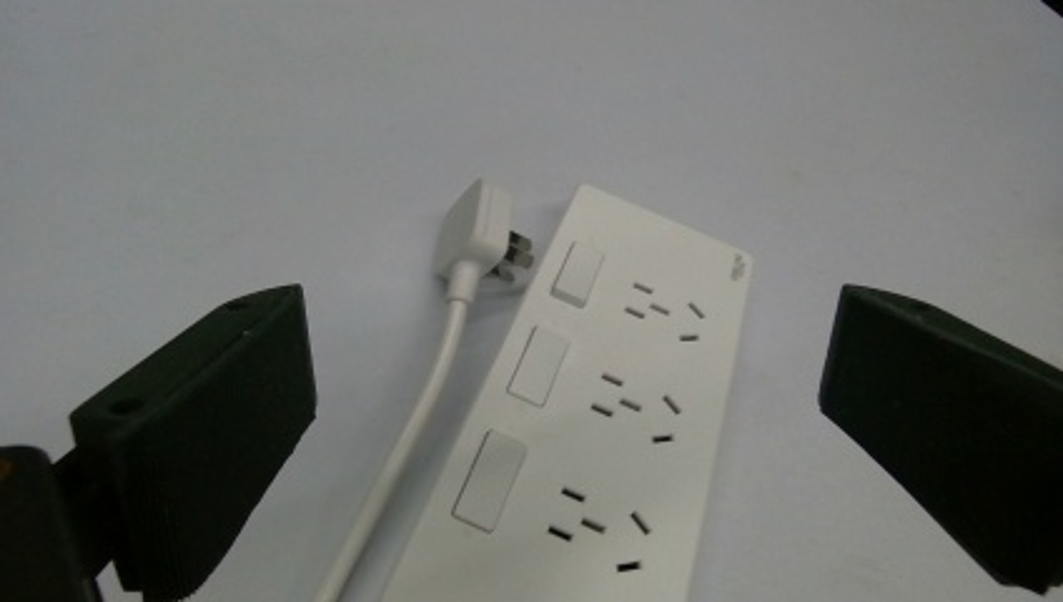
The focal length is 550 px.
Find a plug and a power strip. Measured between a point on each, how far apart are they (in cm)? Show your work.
Plug: at (482, 249), depth ≈ 21.1 cm
Power strip: at (562, 515), depth ≈ 17.2 cm
Gap across the image ≈ 9.2 cm
Depth gap = 21.1 - 17.2 = 3.9 cm
Straight-line distance = √(gap across the image² + depth gap²) = √(9.2² + 3.9²) = 10.0 cm
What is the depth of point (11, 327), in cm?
19.5
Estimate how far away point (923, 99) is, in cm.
37.5
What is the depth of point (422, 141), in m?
0.28
